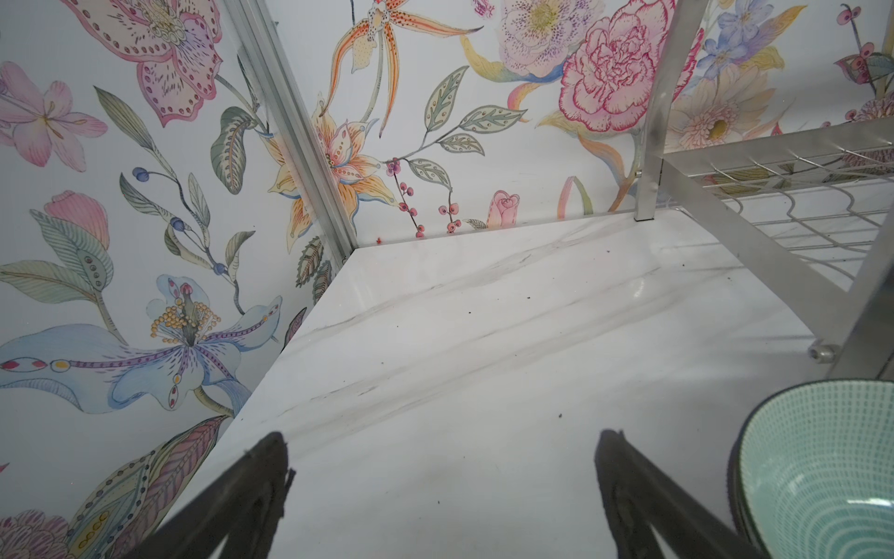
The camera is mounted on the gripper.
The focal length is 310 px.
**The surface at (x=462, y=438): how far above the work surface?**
Around 0.0 centimetres.

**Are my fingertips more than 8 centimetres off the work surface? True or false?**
True.

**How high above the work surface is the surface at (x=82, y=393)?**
Around 7.5 centimetres.

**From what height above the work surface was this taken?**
Around 21.1 centimetres.

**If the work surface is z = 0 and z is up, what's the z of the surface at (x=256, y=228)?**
Around 9.4 centimetres.

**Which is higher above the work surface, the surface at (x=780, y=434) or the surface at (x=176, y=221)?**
The surface at (x=176, y=221).

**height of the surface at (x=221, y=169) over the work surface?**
Around 16.7 centimetres.

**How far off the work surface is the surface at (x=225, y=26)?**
Around 29.8 centimetres.

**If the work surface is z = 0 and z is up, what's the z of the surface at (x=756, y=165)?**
Around 4.2 centimetres.

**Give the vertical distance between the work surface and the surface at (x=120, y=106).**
Around 24.0 centimetres.

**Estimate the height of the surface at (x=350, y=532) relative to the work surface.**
Around 0.0 centimetres.

